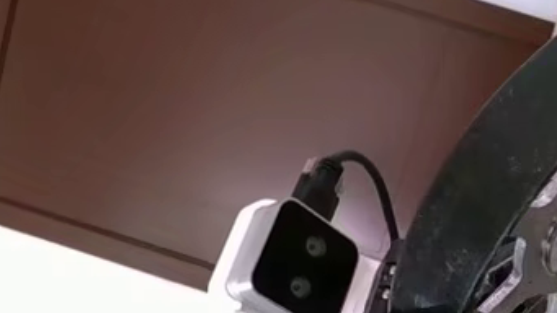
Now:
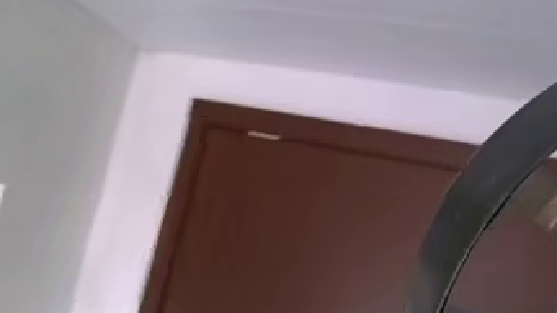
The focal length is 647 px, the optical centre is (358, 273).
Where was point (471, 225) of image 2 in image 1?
on the gripper
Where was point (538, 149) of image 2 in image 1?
on the gripper
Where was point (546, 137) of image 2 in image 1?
on the gripper
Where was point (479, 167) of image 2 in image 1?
on the gripper
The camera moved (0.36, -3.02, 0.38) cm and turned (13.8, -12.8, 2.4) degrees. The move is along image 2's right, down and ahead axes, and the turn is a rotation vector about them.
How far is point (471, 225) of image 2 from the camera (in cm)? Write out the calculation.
Same point in image 1: it moves with the camera, so can't triangulate
Estimated depth ≈ 8.5 cm
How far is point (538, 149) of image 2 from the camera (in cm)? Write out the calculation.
Same point in image 1: it moves with the camera, so can't triangulate
Estimated depth ≈ 8.2 cm
